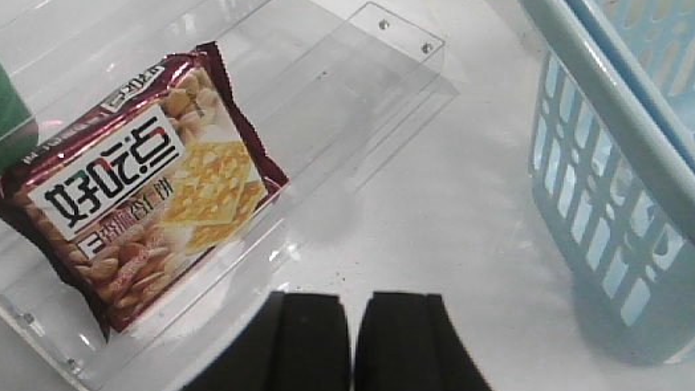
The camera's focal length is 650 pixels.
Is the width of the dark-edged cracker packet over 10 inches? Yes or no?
No.
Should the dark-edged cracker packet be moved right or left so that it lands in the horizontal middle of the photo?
Right.
